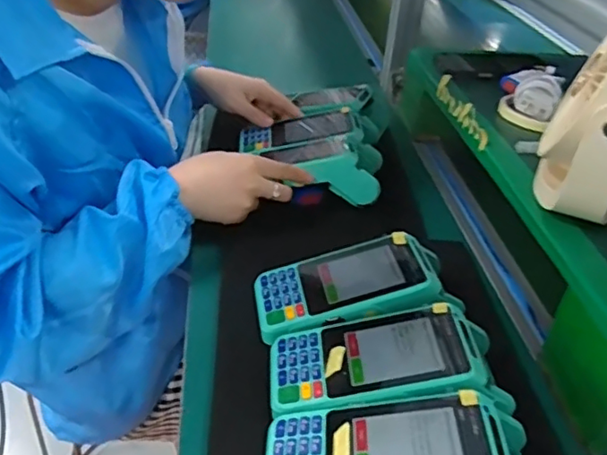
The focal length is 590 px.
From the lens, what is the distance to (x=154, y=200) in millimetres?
526

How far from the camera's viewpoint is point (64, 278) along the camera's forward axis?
53.0cm

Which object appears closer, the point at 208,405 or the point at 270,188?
the point at 208,405

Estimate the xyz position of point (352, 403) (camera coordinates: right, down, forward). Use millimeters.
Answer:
(33, 120, 403)

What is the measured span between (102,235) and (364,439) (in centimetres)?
29.4

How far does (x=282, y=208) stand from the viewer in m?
0.632

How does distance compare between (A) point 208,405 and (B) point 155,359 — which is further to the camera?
(B) point 155,359

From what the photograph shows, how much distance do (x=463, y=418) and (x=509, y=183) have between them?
0.262 m

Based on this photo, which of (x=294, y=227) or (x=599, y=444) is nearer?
(x=599, y=444)

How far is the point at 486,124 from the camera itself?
24.64 inches

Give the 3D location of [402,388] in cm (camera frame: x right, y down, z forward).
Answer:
(6.8, 11.0, 40.3)

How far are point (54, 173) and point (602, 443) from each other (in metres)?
0.499

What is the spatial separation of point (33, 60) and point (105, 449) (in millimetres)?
1036

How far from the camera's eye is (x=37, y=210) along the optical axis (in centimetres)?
53.4

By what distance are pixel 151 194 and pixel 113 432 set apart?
12.11 inches

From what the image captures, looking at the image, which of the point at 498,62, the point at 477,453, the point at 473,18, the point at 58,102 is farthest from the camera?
the point at 473,18

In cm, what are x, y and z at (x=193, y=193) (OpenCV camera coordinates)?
(-10.3, -3.3, 55.5)

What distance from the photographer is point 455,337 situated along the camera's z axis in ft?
1.408

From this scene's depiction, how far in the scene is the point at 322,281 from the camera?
1.662 feet

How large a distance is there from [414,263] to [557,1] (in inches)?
19.64

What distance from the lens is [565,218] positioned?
49.6cm

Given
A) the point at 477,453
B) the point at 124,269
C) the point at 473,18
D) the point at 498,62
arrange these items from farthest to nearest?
the point at 473,18 → the point at 498,62 → the point at 124,269 → the point at 477,453

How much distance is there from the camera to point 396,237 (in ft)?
1.711
